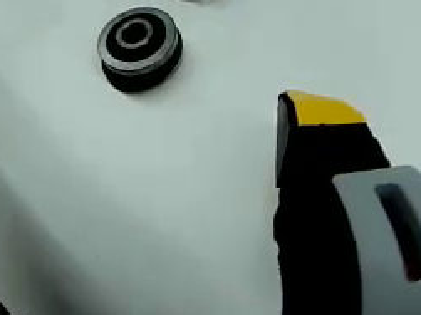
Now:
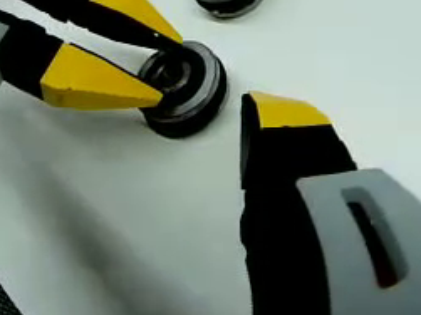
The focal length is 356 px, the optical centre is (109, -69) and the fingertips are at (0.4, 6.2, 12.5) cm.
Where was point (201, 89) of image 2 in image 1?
[158, 52]
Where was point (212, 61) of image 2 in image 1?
[172, 30]
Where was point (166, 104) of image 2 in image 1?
[123, 58]
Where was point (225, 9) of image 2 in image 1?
out of view
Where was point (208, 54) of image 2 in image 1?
[170, 24]
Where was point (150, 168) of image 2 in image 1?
[101, 114]
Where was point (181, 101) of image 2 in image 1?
[138, 58]
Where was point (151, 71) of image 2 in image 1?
[117, 26]
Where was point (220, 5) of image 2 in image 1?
out of view
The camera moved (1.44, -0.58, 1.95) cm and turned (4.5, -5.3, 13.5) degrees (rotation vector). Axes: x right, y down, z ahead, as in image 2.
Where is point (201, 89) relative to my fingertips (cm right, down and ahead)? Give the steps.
Same point in image 1: (158, 52)
Lens distortion: too large to triangulate
Estimated depth ≈ 13.2 cm
Right of the camera ≈ 3.8 cm
Down from the camera ≈ 6.5 cm
Offset = (right, down, depth) - fingertips = (3.8, 6.5, 13.2) - (0.4, 6.2, 12.5) = (3.4, 0.3, 0.7) cm
Is that point where the fingertips would close? maybe
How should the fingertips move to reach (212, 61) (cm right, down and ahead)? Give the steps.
Same point in image 1: (172, 30)
Lens distortion: too large to triangulate
Estimated depth ≈ 14.1 cm
Right of the camera ≈ 4.4 cm
Down from the camera ≈ 5.6 cm
Offset = (right, down, depth) - fingertips = (4.4, 5.6, 14.1) - (0.4, 6.2, 12.5) = (4.0, -0.6, 1.6) cm
Is that point where the fingertips would close? no
